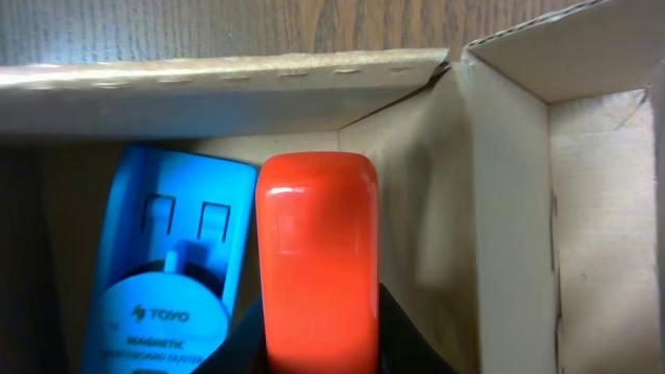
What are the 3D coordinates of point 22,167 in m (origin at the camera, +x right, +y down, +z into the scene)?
(-0.125, -0.008, 0.135)

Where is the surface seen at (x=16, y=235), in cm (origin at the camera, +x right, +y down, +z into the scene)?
(-12.7, 2.0, 13.5)

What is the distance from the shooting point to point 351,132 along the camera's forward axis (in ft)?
0.474

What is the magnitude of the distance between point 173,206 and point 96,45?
7.6 centimetres

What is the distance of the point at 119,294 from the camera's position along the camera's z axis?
122 millimetres

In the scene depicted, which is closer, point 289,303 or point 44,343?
point 289,303

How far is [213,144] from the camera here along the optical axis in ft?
0.498

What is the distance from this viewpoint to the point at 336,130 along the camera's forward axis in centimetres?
15.7

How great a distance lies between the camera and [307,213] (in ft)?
0.196

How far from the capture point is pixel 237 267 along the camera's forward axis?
0.136m

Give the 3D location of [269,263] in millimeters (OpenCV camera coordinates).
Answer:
(-11, 13, 60)

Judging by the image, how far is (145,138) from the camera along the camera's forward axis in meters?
0.128

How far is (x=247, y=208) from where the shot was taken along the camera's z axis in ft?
0.462

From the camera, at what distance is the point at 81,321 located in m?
0.146

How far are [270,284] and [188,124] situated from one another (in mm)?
60

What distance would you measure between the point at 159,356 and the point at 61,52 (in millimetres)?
129

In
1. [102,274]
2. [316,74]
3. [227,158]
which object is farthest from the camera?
[227,158]

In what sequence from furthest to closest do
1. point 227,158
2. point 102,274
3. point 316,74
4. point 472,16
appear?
point 472,16 → point 227,158 → point 102,274 → point 316,74

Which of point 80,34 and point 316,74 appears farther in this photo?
point 80,34

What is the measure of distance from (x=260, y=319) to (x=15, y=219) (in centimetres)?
12.7

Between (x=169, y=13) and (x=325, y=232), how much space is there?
138 millimetres

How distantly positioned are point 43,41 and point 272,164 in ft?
0.468

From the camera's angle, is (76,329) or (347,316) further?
(76,329)
